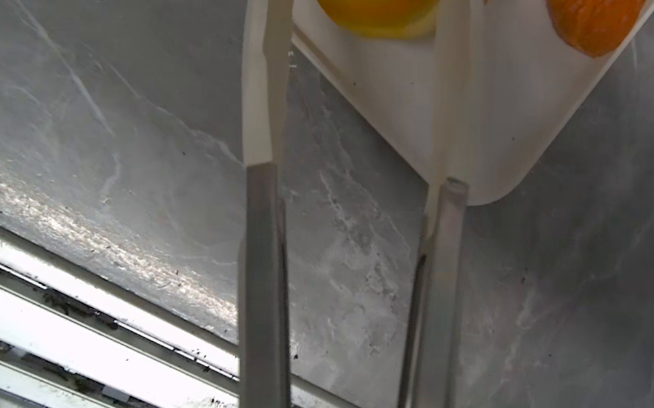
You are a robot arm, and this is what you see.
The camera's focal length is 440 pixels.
- please estimate depth for the point at [608, 112]
- Around 25.6cm.
- What distance is the point at [534, 188] from the camera at?
- Around 25.1cm.
- Find the depth of the point at [545, 159].
- Around 25.0cm.
- Report the depth value at the point at [209, 127].
- Around 20.4cm.
- What depth does the camera see the point at [67, 110] at?
- Around 19.0cm.
- Range to the point at [569, 159]?
- Around 25.4cm.
- How far off is the point at [507, 299] from whoever took this picture?
- Around 25.7cm.
